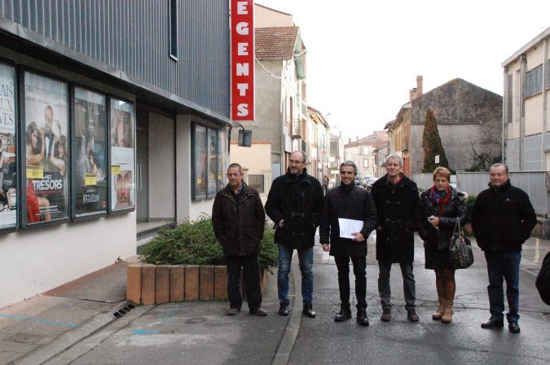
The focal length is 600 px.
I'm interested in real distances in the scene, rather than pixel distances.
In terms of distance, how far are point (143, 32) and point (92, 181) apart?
2.97 m

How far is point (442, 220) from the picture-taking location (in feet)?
21.7

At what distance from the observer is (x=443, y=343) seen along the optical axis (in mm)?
5930

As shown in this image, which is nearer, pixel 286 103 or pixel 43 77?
pixel 43 77

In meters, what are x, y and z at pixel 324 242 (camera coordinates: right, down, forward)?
(0.56, 0.68, 6.81)

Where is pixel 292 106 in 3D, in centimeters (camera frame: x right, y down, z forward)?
(112, -476, 3769)

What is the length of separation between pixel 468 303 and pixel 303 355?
3.20 metres

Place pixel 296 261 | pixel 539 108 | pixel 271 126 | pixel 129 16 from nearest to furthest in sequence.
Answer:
pixel 129 16 < pixel 296 261 < pixel 539 108 < pixel 271 126

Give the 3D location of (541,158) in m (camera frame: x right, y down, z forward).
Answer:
(10.89, -0.98, 24.67)

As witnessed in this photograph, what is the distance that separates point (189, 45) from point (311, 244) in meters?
8.01

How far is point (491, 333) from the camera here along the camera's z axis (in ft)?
20.6

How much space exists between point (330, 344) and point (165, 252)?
300 cm

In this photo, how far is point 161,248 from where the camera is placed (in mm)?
8172

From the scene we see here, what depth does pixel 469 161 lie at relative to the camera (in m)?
45.6

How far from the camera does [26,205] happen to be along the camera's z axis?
24.2ft

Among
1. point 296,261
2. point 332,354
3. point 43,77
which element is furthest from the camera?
point 296,261

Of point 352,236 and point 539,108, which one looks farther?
point 539,108

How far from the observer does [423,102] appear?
47.1m

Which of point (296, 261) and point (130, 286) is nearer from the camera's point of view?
point (130, 286)

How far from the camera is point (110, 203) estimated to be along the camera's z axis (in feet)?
33.3

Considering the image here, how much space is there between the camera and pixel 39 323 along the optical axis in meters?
6.44

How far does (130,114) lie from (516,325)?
7.64 metres

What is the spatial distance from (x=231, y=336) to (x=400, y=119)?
51768mm
